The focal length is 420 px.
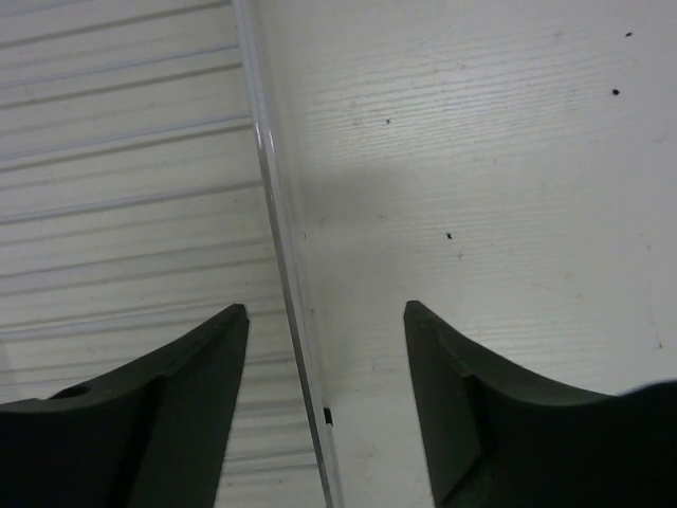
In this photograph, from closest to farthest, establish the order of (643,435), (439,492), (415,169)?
(643,435), (439,492), (415,169)

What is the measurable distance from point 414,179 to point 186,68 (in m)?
0.13

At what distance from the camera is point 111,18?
8.05 inches

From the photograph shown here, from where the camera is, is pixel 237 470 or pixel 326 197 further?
pixel 237 470

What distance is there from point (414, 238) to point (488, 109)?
7.4 cm

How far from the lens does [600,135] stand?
0.678 feet

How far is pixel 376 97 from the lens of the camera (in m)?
0.21

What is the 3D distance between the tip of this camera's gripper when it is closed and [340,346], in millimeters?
94

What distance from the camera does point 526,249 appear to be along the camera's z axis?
22.1cm

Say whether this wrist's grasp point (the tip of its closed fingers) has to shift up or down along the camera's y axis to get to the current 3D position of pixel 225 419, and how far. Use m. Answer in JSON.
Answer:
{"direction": "down", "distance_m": 0.028}

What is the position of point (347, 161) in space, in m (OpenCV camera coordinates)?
(0.004, -0.049, 0.215)

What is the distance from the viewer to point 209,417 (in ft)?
0.35

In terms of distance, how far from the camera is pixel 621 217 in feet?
0.70

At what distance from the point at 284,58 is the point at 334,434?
21.1 cm

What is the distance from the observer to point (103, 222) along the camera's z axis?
228mm

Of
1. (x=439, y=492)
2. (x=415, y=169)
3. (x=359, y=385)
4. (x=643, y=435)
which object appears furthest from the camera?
(x=359, y=385)

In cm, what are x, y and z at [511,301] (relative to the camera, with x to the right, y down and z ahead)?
(9.3, 2.4, 22.7)

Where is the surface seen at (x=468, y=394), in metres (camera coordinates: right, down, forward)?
(0.024, 0.025, 0.077)

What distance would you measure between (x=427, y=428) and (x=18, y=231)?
0.797 ft

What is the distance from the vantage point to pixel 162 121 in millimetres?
215

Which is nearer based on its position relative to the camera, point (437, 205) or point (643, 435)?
point (643, 435)

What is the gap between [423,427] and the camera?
123 mm

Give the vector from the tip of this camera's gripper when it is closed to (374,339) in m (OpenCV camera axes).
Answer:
(0.025, 0.027, 0.087)

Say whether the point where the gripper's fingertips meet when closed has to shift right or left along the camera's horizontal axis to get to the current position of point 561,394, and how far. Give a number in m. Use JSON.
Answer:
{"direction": "right", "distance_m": 0.041}

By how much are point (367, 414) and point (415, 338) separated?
0.436ft

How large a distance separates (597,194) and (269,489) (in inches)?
10.08

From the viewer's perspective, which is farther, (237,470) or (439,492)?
(237,470)
